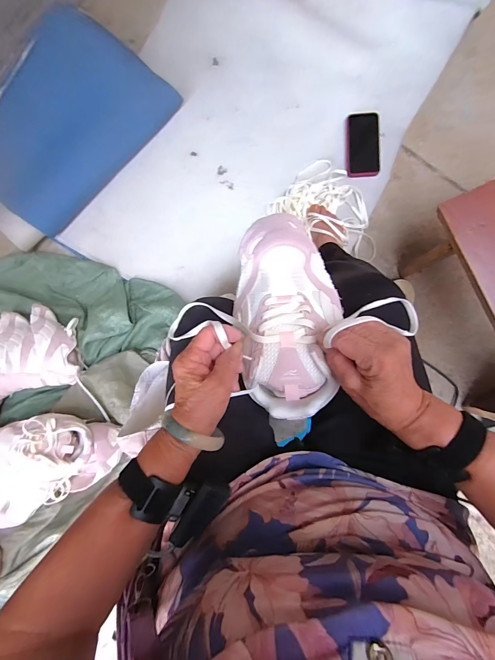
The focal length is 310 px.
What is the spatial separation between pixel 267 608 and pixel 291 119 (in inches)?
38.90

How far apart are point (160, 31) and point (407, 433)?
115.1 cm

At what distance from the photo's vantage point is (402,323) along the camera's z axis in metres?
0.39

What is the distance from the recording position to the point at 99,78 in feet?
2.60

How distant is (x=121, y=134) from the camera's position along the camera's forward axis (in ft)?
2.88

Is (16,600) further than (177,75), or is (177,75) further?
(177,75)

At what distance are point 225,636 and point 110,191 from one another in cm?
94.8

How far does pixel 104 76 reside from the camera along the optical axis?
79.4 cm

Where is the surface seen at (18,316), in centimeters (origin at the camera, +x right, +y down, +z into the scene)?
(-59.2, -3.5, 79.5)

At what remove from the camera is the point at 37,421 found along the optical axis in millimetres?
696

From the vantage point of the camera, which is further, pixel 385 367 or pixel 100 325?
pixel 100 325

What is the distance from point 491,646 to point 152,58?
3.924 feet

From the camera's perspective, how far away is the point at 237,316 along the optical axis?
377 mm

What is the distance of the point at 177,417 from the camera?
0.29 meters

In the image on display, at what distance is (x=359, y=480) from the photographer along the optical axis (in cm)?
33.1

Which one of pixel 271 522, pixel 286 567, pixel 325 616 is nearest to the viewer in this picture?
pixel 325 616

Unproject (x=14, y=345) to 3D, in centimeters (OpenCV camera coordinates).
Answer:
(-55.1, 3.8, 72.7)

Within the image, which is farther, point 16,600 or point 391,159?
point 391,159

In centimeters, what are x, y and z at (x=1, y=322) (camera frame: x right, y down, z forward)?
(-61.1, -1.8, 76.5)

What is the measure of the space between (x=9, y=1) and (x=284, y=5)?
0.71 metres

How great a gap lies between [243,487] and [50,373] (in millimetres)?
596

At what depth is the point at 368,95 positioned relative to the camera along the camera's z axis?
78.8 centimetres

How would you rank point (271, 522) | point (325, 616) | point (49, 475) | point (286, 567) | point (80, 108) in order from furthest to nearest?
point (80, 108) > point (49, 475) > point (271, 522) > point (286, 567) > point (325, 616)
